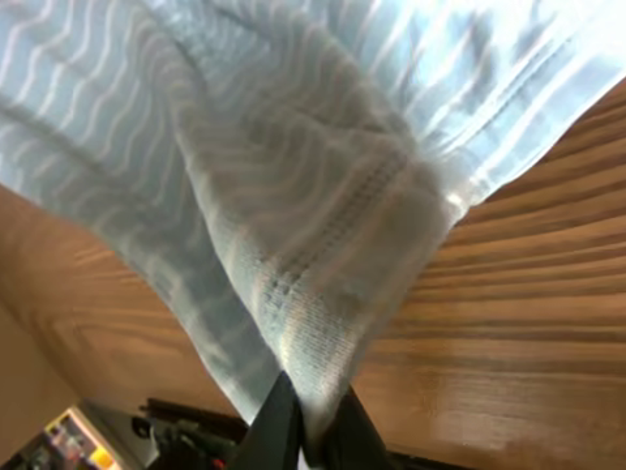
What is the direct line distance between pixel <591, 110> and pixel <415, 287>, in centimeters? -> It comes to 10.7 cm.
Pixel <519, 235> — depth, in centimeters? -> Depth: 16.1 cm.
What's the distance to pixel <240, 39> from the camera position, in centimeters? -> Close to 17.0 cm.
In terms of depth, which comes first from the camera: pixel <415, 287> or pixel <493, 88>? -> Pixel <493, 88> is in front.
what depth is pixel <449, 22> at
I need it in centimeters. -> It's 13.1 cm away.
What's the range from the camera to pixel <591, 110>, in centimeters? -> I'd say 12.7 cm.
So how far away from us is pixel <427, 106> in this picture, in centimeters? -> That's 14.8 cm.
